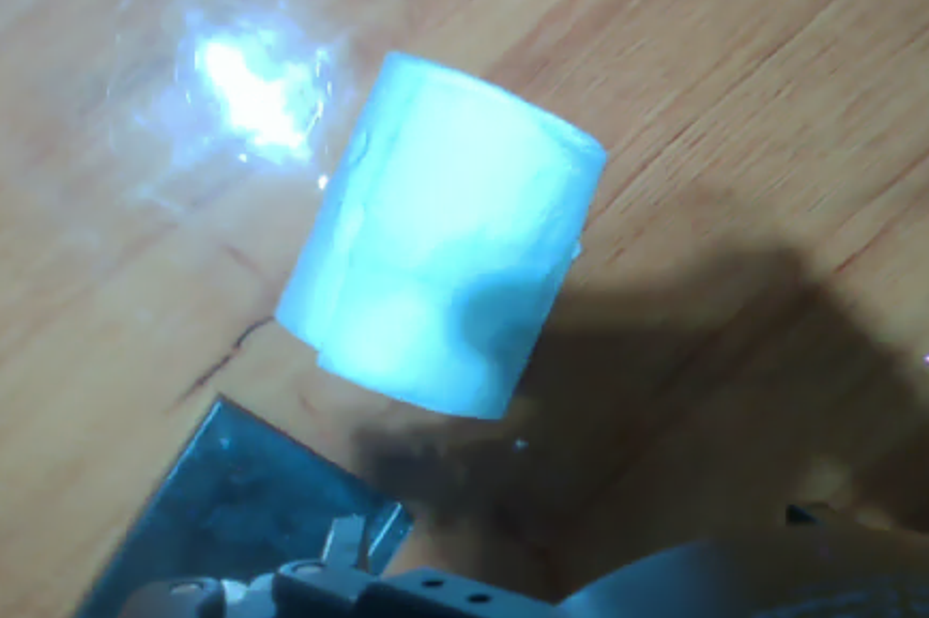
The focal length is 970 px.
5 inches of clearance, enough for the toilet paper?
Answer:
yes
